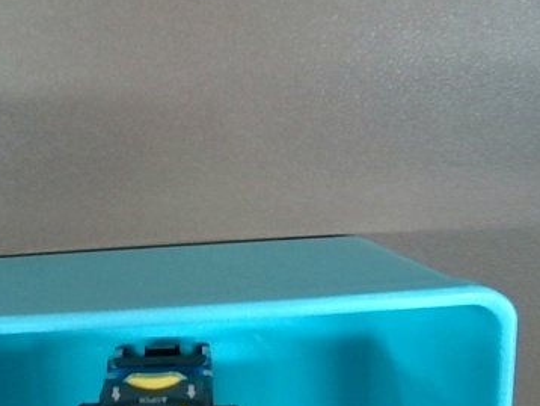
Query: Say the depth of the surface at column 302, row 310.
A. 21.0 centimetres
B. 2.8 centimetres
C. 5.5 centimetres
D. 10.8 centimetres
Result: D. 10.8 centimetres
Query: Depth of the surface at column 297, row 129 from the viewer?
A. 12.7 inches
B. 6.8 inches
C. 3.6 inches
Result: B. 6.8 inches
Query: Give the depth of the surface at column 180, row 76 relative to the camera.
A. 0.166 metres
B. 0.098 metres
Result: A. 0.166 metres
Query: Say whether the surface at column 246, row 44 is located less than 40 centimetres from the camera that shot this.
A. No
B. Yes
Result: B. Yes
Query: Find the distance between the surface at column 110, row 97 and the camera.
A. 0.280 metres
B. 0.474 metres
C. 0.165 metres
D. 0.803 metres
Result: C. 0.165 metres
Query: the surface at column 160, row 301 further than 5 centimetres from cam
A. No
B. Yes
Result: B. Yes
